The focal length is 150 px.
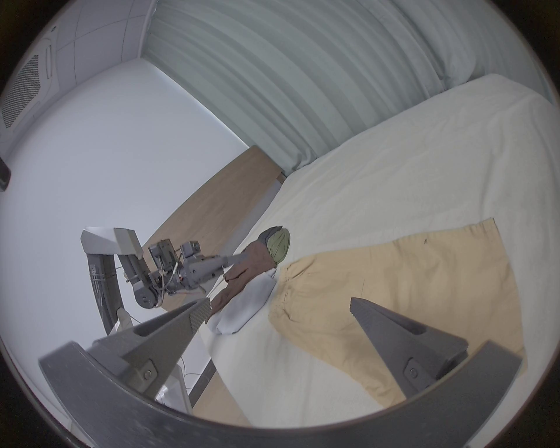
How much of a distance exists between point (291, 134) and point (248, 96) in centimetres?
50.1

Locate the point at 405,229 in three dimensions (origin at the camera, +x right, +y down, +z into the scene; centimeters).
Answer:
(26.4, 1.0, 26.0)

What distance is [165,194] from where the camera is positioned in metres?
0.901

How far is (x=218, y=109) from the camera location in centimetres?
115.7

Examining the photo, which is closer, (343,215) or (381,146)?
(343,215)

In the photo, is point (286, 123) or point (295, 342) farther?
point (286, 123)

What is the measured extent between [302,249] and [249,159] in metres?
1.108

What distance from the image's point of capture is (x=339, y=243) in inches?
15.38

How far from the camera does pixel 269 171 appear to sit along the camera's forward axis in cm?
140.4

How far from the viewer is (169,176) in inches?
36.78

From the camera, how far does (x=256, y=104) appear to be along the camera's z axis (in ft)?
3.490

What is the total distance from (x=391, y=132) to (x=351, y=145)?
305mm

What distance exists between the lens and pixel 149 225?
2.621 feet

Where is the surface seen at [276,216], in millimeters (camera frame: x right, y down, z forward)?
(-16, -47, 903)

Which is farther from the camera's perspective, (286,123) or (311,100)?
(286,123)

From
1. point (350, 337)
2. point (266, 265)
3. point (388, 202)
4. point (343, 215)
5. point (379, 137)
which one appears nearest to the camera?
point (350, 337)

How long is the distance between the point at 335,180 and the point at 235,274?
61.2 cm

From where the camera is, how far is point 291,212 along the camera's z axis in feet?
2.574

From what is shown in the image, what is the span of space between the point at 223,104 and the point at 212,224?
1.105m

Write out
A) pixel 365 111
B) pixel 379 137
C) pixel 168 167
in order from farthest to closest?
pixel 168 167 → pixel 365 111 → pixel 379 137

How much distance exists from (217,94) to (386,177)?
1521 millimetres

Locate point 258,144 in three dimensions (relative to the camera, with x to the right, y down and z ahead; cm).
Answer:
(-19.6, -75.9, 132.7)

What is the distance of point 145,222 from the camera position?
30.93 inches
